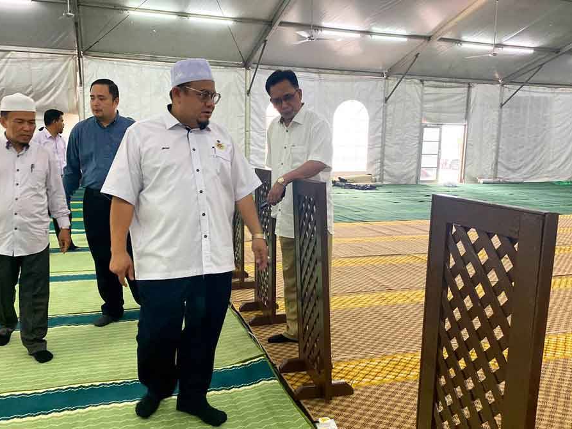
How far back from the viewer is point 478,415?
141 cm

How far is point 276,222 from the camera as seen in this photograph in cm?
275

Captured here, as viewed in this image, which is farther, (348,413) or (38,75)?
(38,75)

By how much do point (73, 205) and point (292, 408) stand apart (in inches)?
292

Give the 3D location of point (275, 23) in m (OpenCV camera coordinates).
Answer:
(-0.21, -3.92, 9.64)

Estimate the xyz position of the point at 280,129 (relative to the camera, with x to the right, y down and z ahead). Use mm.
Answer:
(-33, -486, 2674)

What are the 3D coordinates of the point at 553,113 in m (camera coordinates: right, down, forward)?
(8.44, -3.19, 15.07)

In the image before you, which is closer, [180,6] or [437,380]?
[437,380]

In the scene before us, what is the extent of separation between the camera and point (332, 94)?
41.7 feet

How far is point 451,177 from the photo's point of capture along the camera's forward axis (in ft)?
53.0

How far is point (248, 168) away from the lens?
75.0 inches

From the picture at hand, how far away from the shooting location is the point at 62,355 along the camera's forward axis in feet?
8.30

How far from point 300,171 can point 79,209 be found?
6.65 m

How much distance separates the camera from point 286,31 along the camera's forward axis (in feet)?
33.7

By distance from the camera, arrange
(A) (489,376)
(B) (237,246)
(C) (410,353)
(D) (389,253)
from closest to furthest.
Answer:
(A) (489,376) → (C) (410,353) → (B) (237,246) → (D) (389,253)

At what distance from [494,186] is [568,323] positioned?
1116 centimetres

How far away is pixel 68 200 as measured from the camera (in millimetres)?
3673

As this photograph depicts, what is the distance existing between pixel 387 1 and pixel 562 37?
534 centimetres

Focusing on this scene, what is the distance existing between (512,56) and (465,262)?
1322 centimetres

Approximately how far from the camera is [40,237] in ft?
8.08

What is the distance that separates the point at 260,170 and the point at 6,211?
63.3 inches

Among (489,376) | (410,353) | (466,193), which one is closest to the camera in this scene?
(489,376)

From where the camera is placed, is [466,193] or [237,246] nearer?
[237,246]
